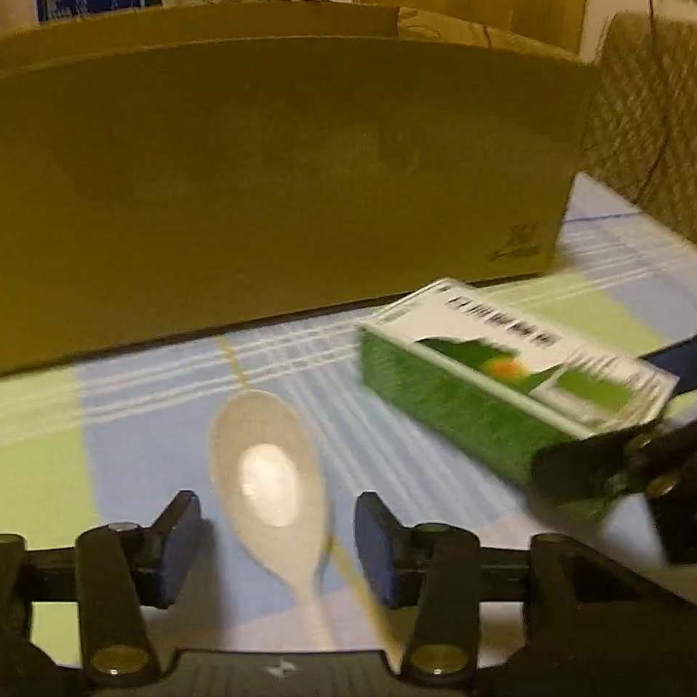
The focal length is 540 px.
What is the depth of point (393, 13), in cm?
34.7
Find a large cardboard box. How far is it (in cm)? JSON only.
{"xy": [100, 183], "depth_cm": 18.0}
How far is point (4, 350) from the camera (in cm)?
21.3
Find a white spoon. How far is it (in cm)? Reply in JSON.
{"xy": [267, 473], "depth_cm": 16.2}
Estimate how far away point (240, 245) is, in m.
0.22
